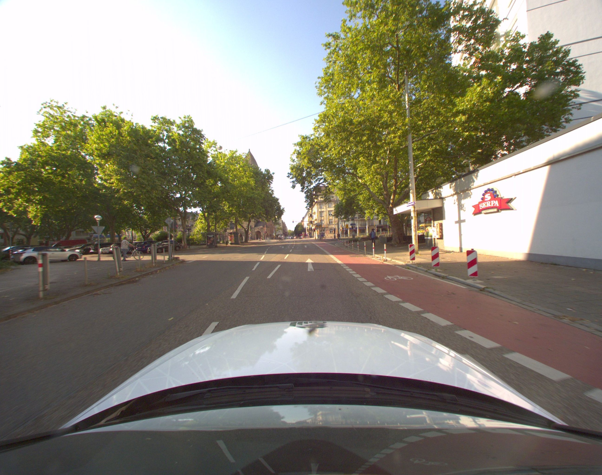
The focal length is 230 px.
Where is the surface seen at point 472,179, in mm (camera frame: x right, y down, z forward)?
(8911, -2968, 11986)

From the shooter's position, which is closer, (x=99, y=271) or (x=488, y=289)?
(x=488, y=289)

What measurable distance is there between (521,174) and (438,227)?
661 cm

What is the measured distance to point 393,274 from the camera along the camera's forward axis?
8.14 m

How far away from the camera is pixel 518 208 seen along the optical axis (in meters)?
9.29

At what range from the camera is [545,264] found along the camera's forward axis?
25.8ft

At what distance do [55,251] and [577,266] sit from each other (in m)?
32.7

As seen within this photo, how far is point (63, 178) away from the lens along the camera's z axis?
96.2ft

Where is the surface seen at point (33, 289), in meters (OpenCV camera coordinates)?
(-8.57, 1.65, 7.11)

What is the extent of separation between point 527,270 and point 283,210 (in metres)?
61.0

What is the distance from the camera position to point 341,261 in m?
12.4

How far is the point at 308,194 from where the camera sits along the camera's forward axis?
91.6 feet

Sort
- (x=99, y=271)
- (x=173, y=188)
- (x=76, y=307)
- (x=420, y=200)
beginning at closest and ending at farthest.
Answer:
(x=76, y=307) < (x=99, y=271) < (x=420, y=200) < (x=173, y=188)

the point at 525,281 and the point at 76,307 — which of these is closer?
the point at 76,307

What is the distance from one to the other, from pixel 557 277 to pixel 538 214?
336 centimetres

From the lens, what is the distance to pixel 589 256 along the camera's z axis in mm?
6848

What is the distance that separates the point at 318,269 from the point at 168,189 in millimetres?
24939

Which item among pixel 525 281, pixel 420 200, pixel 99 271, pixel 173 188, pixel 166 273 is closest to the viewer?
pixel 525 281

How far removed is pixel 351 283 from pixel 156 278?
7.44 m

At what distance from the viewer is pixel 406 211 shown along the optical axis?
1804 centimetres

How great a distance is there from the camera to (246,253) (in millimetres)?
19812

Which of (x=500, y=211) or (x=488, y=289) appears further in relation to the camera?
(x=500, y=211)

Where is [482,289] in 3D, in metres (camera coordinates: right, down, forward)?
(4.58, 1.35, 5.81)
